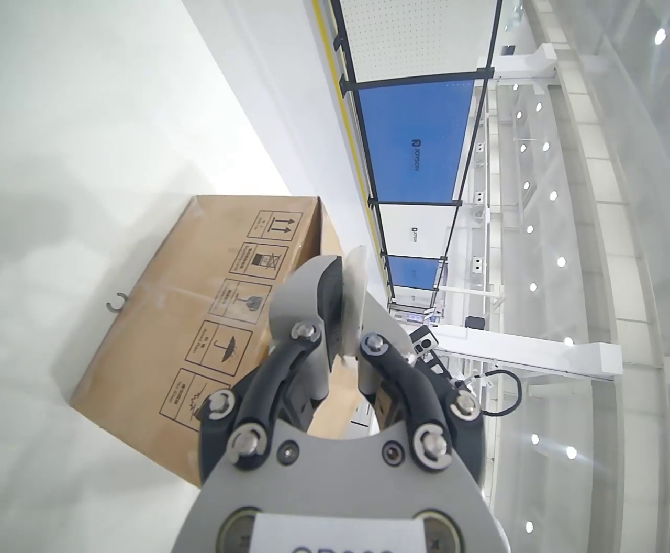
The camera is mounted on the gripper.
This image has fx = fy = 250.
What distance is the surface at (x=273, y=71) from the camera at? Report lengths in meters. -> 1.265 m
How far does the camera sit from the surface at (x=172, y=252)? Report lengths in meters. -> 0.248 m
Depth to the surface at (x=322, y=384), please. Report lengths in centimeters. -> 10.0 cm
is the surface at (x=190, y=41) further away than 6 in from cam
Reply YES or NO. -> YES
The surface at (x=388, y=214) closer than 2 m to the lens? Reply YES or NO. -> NO
